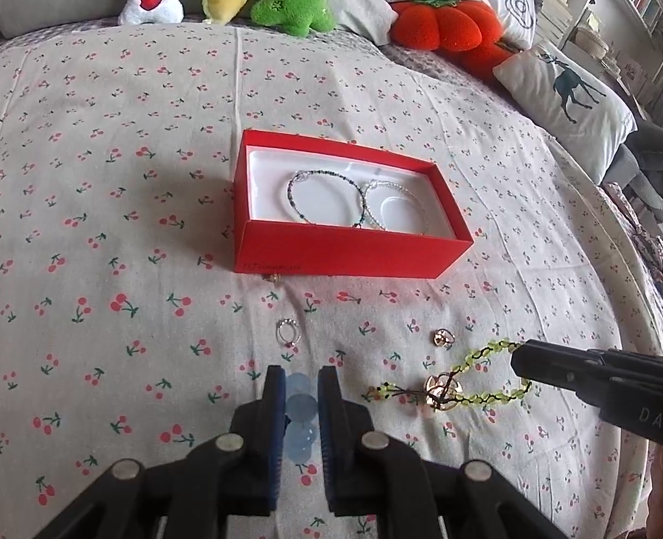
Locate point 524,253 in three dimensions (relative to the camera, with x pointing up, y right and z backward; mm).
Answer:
(23, 241, -373)

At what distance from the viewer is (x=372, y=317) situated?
242mm

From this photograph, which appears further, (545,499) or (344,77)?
(344,77)

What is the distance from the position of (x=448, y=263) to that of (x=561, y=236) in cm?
31.1

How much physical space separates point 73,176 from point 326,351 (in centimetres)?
25.3

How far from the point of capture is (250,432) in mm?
80

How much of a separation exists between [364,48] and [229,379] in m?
0.686

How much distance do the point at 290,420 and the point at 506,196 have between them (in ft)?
1.477

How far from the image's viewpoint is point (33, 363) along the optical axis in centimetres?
13.7

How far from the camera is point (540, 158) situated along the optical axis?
1.785ft

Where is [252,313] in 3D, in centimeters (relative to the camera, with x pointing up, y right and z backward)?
(-2.8, -5.1, -21.4)

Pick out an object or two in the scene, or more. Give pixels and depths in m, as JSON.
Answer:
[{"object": "box", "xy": [342, 256], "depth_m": 0.238}, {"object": "bedspread", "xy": [38, 220], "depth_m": 0.187}]

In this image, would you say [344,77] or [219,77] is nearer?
[219,77]

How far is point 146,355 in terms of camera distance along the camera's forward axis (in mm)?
172

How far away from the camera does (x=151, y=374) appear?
0.167 metres

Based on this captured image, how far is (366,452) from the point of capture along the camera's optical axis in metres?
0.072

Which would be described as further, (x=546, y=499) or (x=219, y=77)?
(x=219, y=77)

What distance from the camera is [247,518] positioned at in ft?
0.458
